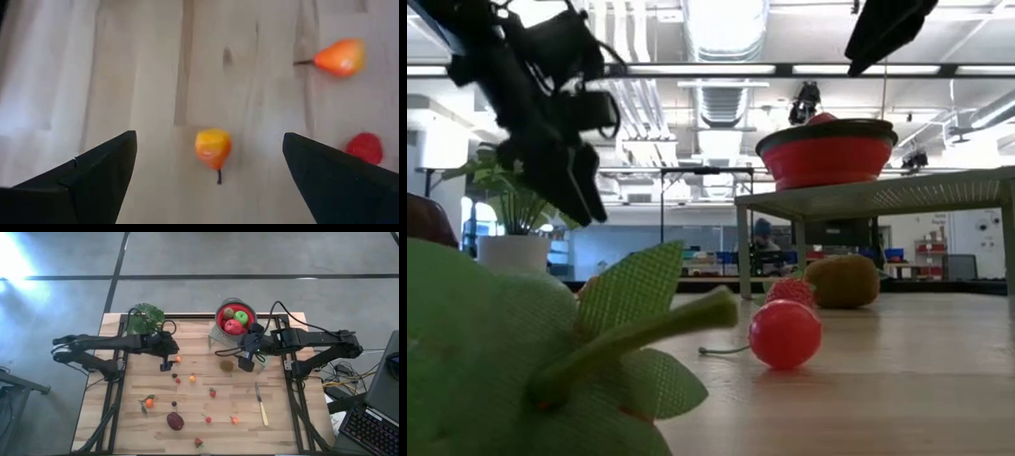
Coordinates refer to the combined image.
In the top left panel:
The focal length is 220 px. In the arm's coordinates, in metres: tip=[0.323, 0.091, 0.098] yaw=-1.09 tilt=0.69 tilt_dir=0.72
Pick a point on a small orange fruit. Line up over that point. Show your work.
Small orange fruit: pixel (212, 147)
Going straight down, the gripper lands at: (221, 153)
Offset right in the picture ≈ -0.007 m
Offset up in the picture ≈ 0.005 m
Picture right, in the arm's axes = (cos(yaw), sin(yaw)) = (cos(-1.09), sin(-1.09)) = (0.462, -0.887)
Picture up, in the arm's axes = (-sin(yaw), cos(yaw)) = (0.887, 0.462)
Move = offset right × picture right + offset up × picture up = -0.007 × (0.462, -0.887) + 0.005 × (0.887, 0.462) = (0.001, 0.009) m
Goal = tip + move = (0.323, 0.091) + (0.001, 0.009) = (0.324, 0.100) m
Length of the move = √(0.001² + 0.009²) = 0.009 m
Lined up to begin with (within 0.02 m)? 0.009 < 0.02, so yes
